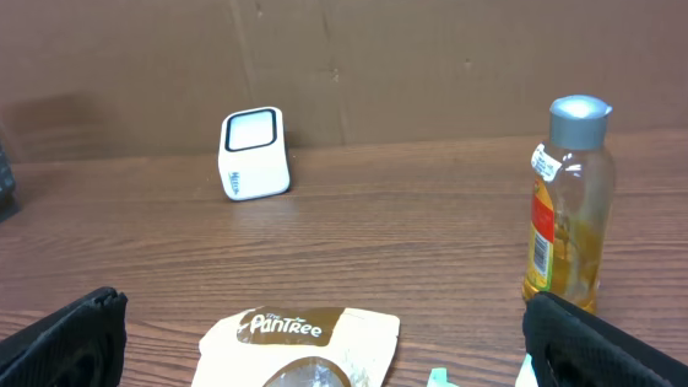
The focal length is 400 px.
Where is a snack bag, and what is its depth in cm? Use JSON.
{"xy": [271, 348], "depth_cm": 27.0}
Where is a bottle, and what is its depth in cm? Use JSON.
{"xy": [572, 157], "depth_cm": 24.1}
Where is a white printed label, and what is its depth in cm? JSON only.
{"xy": [547, 166], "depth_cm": 25.0}
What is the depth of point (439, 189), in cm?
48.6
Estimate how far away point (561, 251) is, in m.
0.263
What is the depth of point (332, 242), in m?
0.425
